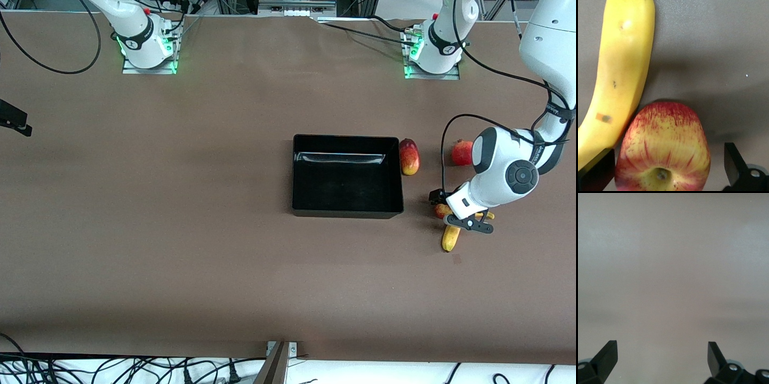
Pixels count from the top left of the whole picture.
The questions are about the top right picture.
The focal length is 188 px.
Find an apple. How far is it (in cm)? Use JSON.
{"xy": [663, 150], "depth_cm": 11.3}
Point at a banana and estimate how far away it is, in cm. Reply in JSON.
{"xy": [620, 75], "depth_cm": 13.1}
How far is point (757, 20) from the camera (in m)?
0.158
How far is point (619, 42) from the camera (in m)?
0.126
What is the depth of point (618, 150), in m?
0.163
